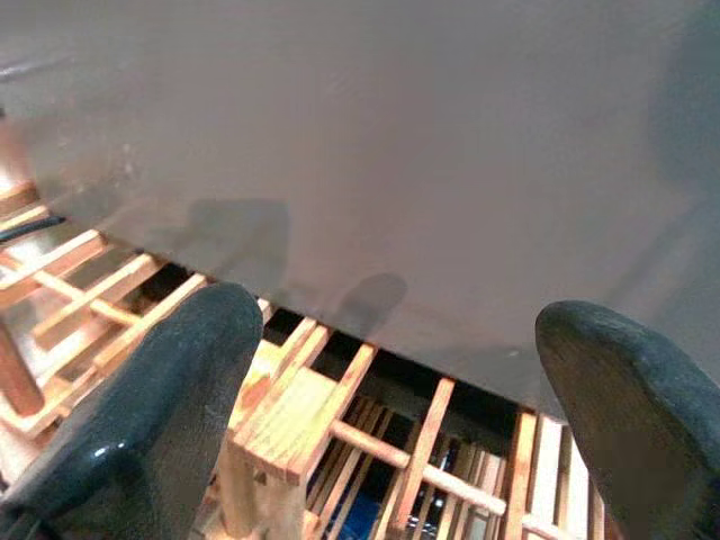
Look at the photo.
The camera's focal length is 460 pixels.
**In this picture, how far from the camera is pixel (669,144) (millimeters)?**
It's 145 mm away.

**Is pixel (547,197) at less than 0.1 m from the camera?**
No

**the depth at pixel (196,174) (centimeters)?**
About 24.2 cm.

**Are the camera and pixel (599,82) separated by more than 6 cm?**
Yes

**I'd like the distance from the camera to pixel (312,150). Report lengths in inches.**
8.0 in.

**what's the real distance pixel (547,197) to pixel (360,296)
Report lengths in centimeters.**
About 11.2 cm.

